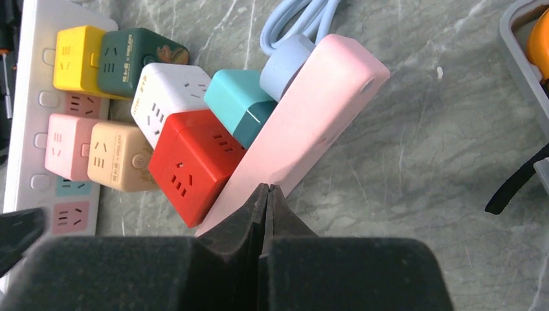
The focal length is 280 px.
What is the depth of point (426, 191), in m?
0.187
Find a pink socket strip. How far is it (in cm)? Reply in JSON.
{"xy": [342, 77], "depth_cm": 11.8}
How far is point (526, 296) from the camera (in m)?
0.163
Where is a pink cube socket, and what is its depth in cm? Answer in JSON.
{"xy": [69, 129], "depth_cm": 25.6}
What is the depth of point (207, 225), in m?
0.192
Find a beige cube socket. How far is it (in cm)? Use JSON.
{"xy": [120, 149], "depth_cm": 23.4}
